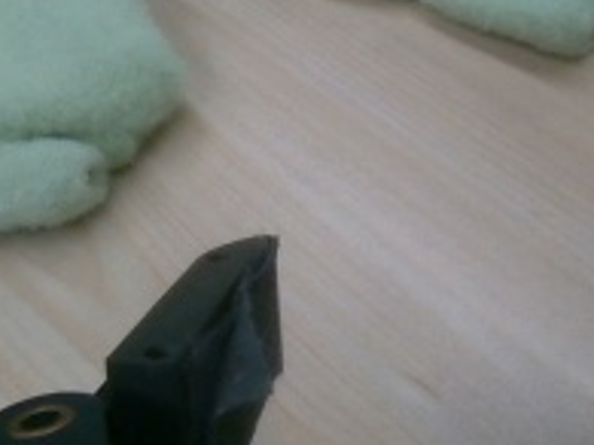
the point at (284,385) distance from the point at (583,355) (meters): 0.062
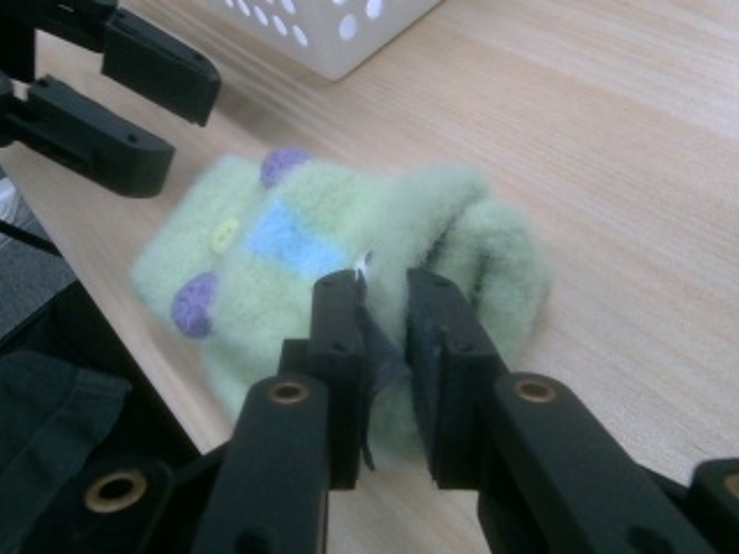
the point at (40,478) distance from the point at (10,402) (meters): 0.058
